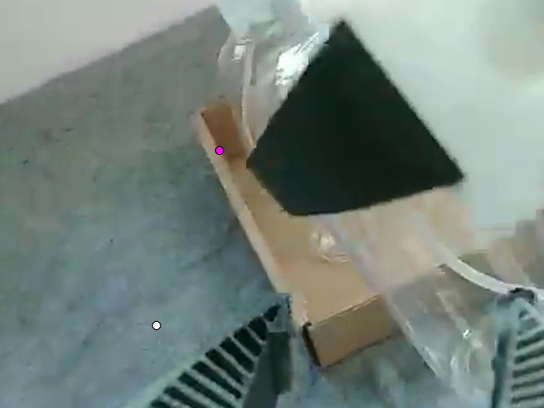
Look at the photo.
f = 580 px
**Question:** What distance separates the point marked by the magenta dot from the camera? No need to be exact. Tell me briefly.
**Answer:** About 34 centimetres.

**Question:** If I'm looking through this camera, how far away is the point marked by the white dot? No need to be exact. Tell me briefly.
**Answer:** 29 centimetres or so.

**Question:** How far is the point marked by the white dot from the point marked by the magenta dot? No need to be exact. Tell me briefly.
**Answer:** ~11 centimetres

